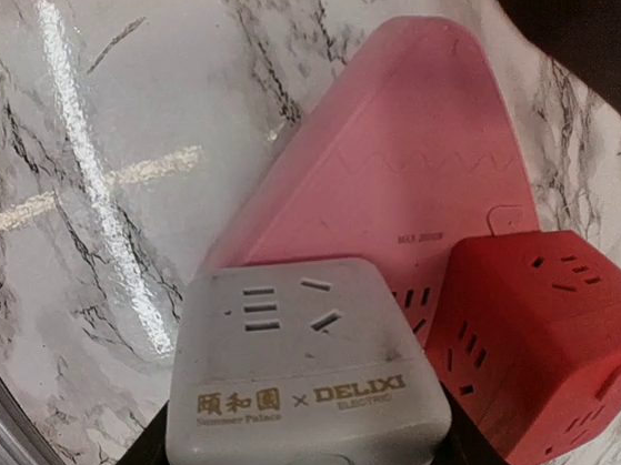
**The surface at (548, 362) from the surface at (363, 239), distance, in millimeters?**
60 millimeters.

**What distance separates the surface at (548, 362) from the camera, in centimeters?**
7.4 centimeters.

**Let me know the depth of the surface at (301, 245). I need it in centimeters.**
10.6 centimeters.

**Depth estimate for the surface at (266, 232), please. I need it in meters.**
0.103 meters.

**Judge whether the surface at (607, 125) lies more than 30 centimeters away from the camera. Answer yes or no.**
No.

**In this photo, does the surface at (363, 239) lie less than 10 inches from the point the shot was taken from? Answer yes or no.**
Yes.

